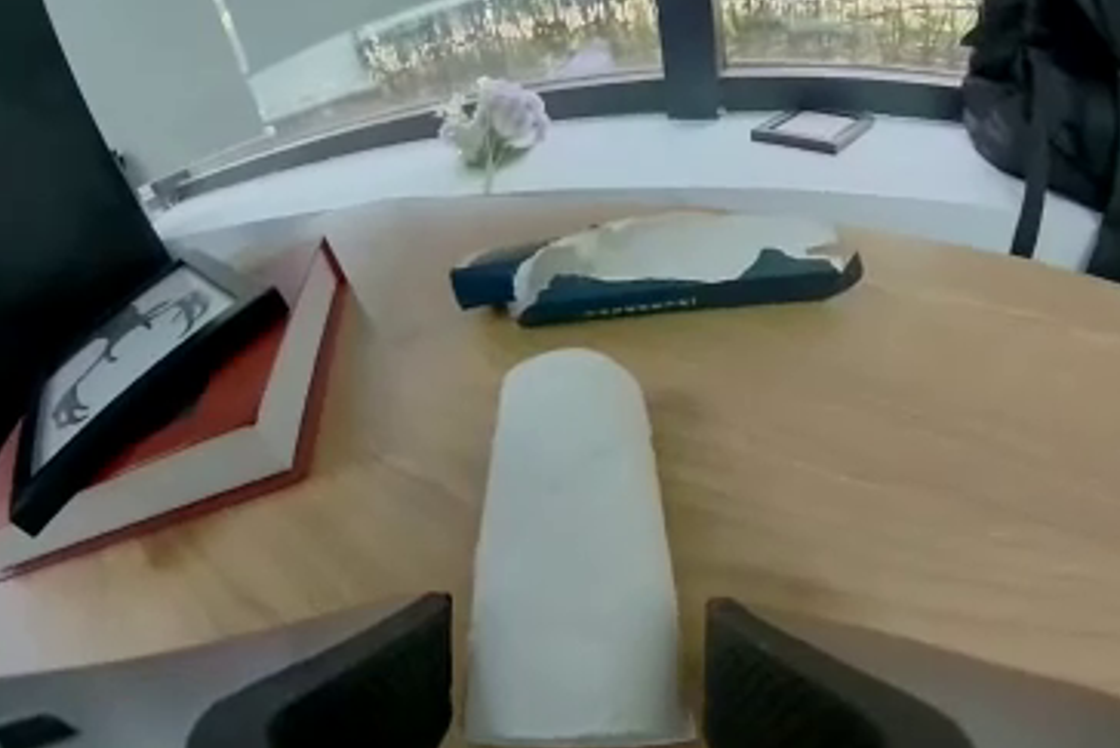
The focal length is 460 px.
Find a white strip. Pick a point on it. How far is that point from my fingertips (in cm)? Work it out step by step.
Where the fingertips would meet: at (556, 605), depth ≈ 10.7 cm
White strip: at (573, 503), depth ≈ 9.7 cm
Forward = object depth - fingertip depth = 9.7 - 10.7 = -1.0 cm
Right of the fingertips ≈ 0.4 cm
Down from the fingertips ≈ -2.8 cm
Distance = √(forward² + right² + down²) = √((-1.0)² + 0.4² + (-2.8)²) = 3.0 cm
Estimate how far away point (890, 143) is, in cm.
46.1
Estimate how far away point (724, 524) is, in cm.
12.4
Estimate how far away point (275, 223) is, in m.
0.65
